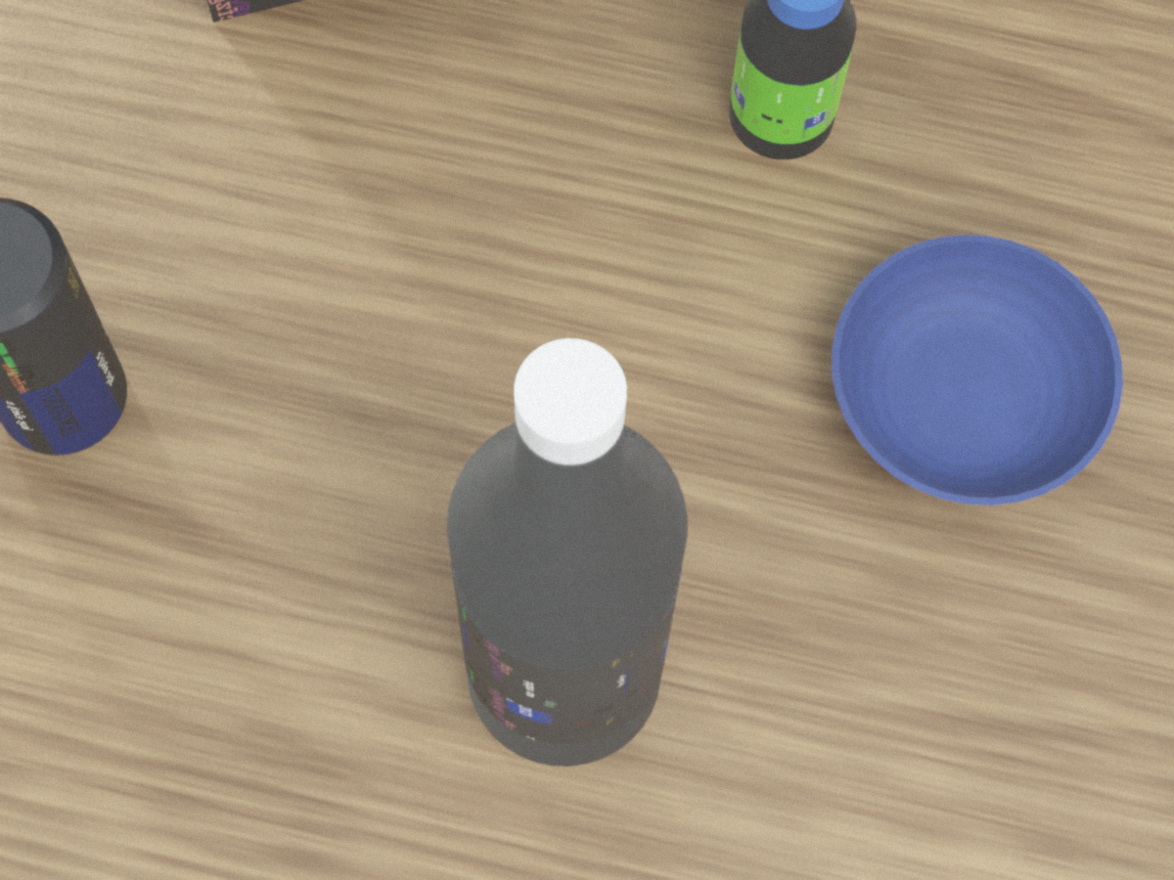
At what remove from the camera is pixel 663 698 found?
35.15 inches

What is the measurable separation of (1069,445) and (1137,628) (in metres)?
0.08

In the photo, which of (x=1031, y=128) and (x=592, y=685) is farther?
(x=1031, y=128)

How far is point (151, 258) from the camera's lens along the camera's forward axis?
3.129 feet

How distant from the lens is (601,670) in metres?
0.75

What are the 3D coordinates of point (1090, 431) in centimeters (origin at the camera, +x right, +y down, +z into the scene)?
(20.0, -0.3, 91.1)

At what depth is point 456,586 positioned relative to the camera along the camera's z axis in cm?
74.3

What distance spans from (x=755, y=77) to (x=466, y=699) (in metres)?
0.27

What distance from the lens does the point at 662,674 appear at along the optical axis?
89.6 centimetres

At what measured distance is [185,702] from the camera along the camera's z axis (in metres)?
0.89

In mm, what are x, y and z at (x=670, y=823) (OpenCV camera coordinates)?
(32, 147, 876)

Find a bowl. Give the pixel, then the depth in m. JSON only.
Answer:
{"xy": [976, 370], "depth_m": 0.938}

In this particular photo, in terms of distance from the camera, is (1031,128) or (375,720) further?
(1031,128)

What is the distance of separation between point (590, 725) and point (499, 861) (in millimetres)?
83

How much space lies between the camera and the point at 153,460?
3.029ft

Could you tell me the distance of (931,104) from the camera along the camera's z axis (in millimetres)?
984

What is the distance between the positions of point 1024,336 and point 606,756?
245 millimetres

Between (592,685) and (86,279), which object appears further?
(86,279)
